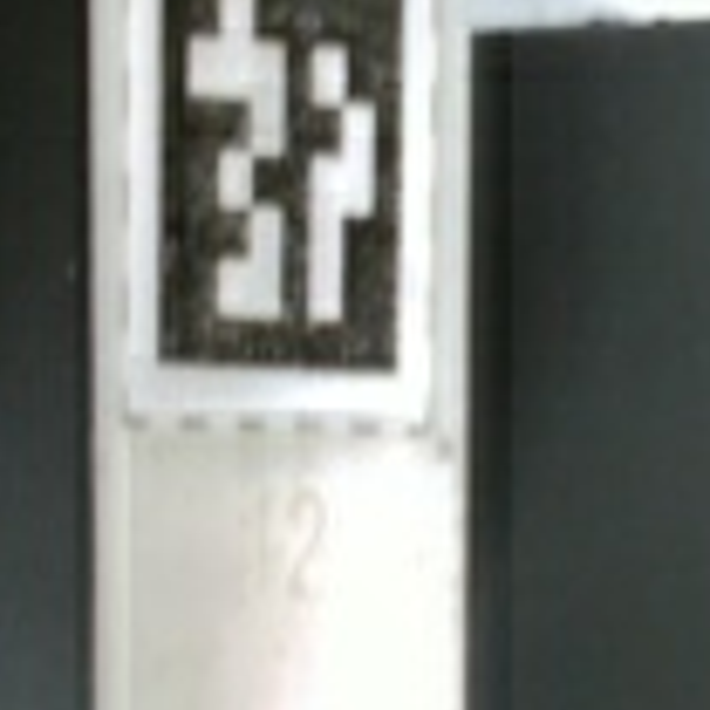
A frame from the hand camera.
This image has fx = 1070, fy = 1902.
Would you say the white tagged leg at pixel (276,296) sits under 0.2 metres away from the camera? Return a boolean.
True
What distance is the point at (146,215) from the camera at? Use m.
0.090 metres.
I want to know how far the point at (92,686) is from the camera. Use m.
0.121 metres.
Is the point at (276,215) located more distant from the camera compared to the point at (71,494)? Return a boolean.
False
